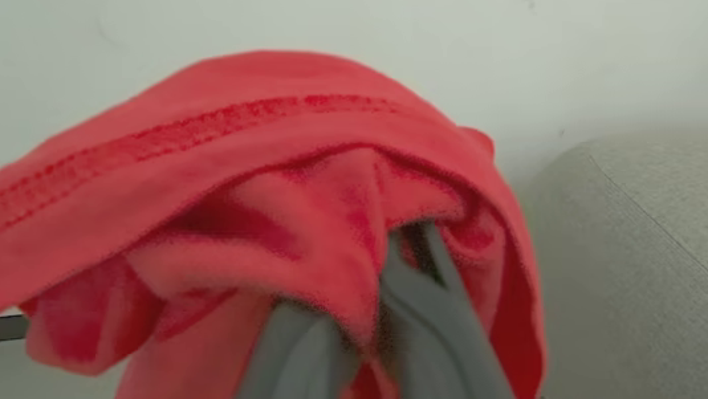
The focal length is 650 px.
1. What's the distance from my viewpoint to the point at (664, 265)? Measure in cm. No need to be exact. Answer in JSON.
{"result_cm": 56}
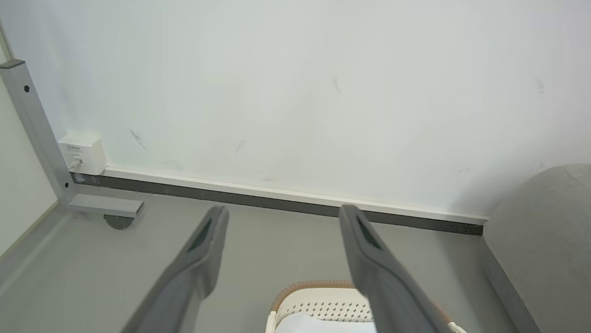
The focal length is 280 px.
2. What's the distance from my viewpoint to the point at (211, 169)? Measure in cm. No need to be exact. Answer in JSON.
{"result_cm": 73}
